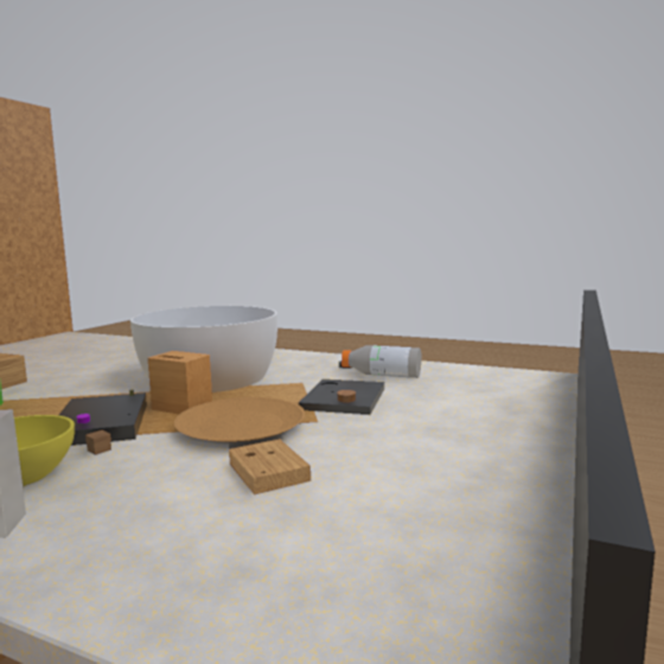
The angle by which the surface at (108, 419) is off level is 0°.
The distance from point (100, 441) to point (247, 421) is 7 in.
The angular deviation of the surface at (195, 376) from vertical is 0°.
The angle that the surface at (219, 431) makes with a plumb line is 90°.
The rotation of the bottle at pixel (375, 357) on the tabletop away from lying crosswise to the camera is 19°.
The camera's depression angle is 10°.
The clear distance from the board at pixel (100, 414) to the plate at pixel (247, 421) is 2 in.
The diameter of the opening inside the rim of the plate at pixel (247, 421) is 6 in.
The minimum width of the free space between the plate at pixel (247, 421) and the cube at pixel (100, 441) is 3 in.
